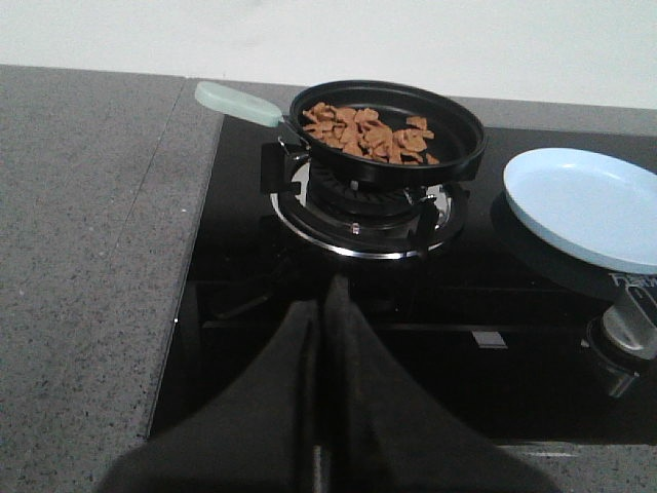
Distance of the surface at (226, 51) from the lens (meters)? Digits only. 0.668
Range to the surface at (562, 316) (meters)? Digits only. 0.380
From this vantage point, how far off is the surface at (76, 353) (meters)? Digits only. 0.320
What is the depth value of the surface at (204, 378) (meters)? Digits only. 0.310
I want to know how far the surface at (349, 303) is from the camera. Report lengths in meters. Digits only. 0.114
the camera and the surface at (226, 152) less than 0.7 m apart? Yes
